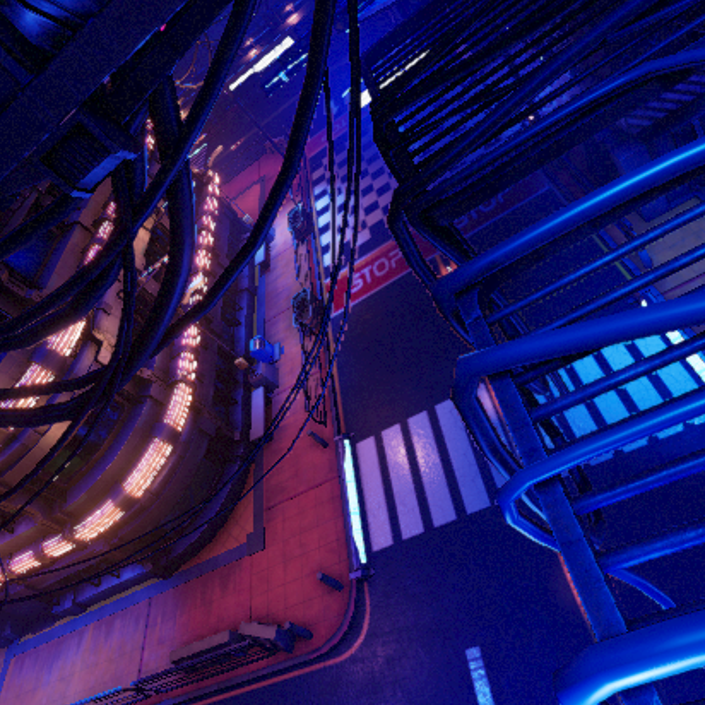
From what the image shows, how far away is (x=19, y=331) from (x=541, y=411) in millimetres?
4127

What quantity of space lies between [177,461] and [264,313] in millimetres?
10219

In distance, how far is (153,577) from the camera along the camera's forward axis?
21.6 metres

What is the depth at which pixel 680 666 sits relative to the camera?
1.38 m

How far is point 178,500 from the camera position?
1948 centimetres

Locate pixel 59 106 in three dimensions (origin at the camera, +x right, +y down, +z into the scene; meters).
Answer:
(-1.31, -1.10, 2.22)

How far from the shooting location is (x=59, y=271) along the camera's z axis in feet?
57.1

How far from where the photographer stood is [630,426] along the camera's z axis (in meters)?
1.69

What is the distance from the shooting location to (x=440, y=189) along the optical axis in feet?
9.37

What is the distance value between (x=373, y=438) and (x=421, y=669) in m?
6.85

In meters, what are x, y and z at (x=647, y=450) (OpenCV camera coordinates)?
(7.05, 2.25, 14.41)

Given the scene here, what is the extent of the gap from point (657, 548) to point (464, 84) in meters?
32.0

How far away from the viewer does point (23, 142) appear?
230 centimetres

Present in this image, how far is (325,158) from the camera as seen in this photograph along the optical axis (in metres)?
34.2

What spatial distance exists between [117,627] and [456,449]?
579 inches

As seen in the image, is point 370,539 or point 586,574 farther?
point 370,539

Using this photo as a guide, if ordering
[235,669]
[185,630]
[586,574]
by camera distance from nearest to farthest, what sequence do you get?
[586,574]
[235,669]
[185,630]

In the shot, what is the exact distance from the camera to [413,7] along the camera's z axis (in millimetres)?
12462

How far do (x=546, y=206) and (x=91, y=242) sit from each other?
1684 cm

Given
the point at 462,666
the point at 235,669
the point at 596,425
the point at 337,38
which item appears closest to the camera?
the point at 462,666

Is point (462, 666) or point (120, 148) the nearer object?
point (120, 148)

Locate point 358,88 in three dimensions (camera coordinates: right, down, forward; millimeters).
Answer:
(34, -1762, 3472)

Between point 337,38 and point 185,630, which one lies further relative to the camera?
point 337,38
